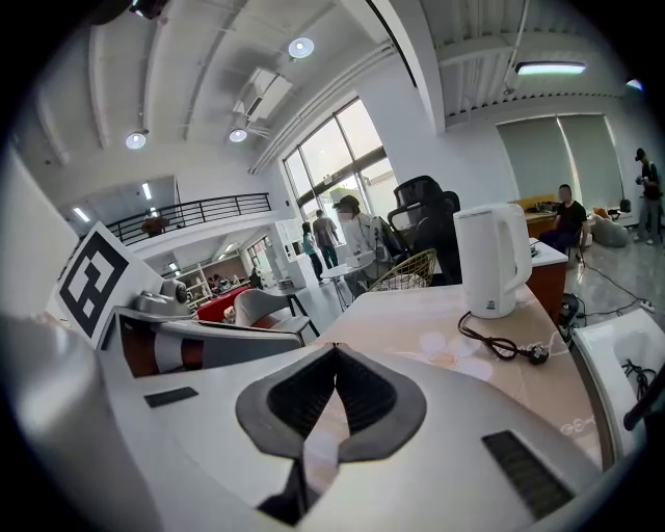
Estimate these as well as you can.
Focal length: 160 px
- the spot at pixel <417, 191> depth (from camera): 89.6 cm
- the spot at pixel <262, 349> z distance from camera: 9.1 cm
- depth to the spot at pixel <416, 313>: 43.6 cm
- nearer the camera, the spot at pixel <444, 288> or the spot at pixel <271, 212>: the spot at pixel <444, 288>
- distance camera to the spot at pixel <277, 147>: 448.9 cm
